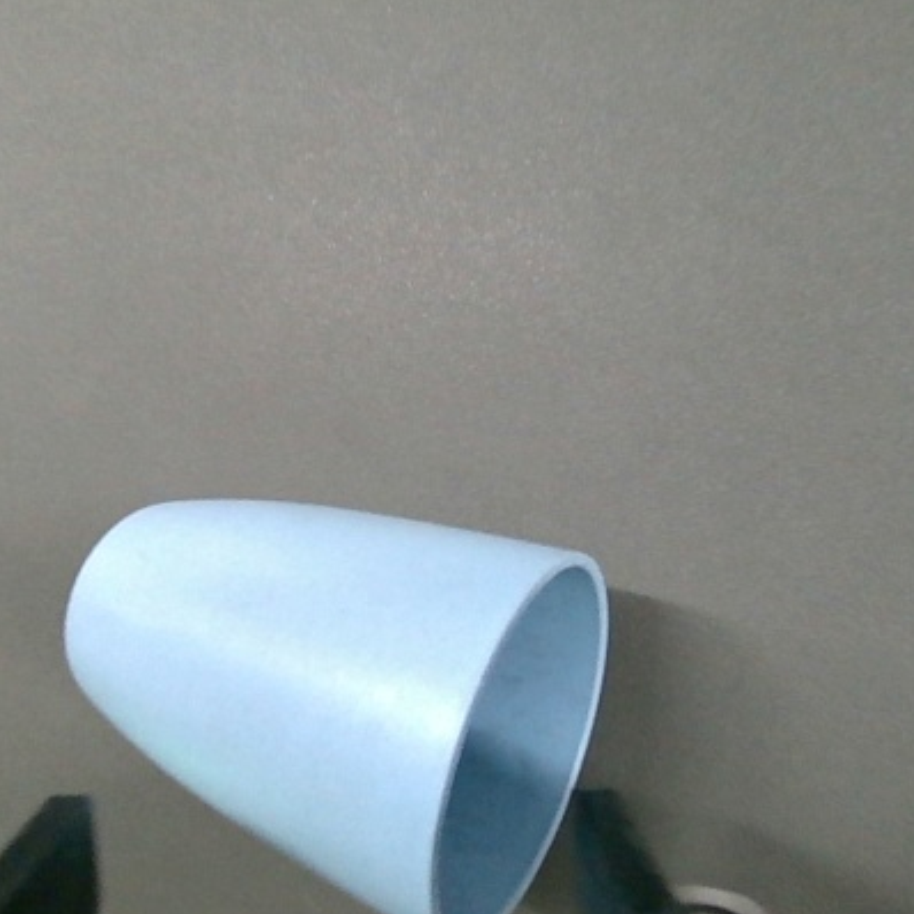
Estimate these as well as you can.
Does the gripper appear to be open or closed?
Open
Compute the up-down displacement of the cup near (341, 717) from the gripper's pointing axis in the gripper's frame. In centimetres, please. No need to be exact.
Up 3 cm.
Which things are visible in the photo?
A light blue cup, two dark gripper fingers and part of a pale-rimmed object are visible on a grey surface.
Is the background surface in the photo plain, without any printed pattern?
Yes, it is plain.
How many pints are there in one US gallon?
Eight pints
